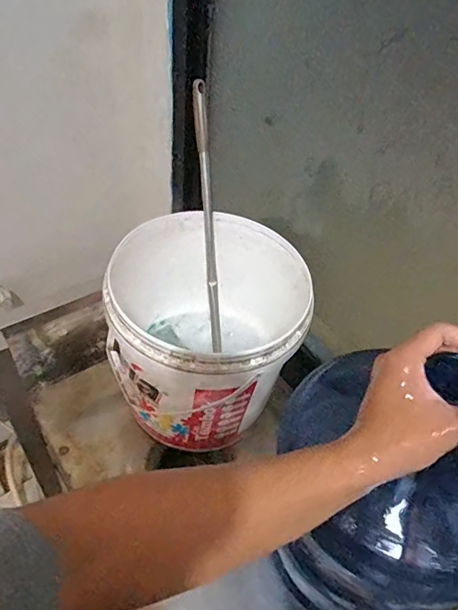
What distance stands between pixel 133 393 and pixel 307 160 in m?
0.45

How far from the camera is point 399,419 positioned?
1.188 ft

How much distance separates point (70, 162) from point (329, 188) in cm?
67.7

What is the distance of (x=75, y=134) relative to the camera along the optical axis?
105.5 cm

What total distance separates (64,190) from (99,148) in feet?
0.45

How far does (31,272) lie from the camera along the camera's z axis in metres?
1.15

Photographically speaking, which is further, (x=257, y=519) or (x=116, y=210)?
(x=116, y=210)

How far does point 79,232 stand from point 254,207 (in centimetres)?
57.2

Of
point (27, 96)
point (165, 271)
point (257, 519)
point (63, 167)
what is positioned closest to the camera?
point (257, 519)

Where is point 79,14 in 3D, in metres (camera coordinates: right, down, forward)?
(-0.288, -0.562, 0.902)

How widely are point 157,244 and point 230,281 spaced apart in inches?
5.93

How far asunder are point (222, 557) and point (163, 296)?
58.6cm

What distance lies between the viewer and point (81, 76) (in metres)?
1.02

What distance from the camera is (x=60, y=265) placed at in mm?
1161

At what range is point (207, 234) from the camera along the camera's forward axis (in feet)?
2.60

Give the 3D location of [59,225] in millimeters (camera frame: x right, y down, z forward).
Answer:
(-418, -196, 1152)

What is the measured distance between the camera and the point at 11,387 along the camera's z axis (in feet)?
4.25

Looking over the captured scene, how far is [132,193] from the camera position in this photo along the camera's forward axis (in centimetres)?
117.6

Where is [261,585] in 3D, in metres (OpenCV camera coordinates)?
(0.047, 0.408, 0.679)

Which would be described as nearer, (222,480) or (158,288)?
(222,480)

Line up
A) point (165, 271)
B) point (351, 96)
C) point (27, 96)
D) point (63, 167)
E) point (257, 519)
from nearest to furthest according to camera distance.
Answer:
point (257, 519) → point (351, 96) → point (165, 271) → point (27, 96) → point (63, 167)

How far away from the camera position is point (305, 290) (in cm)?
72.8
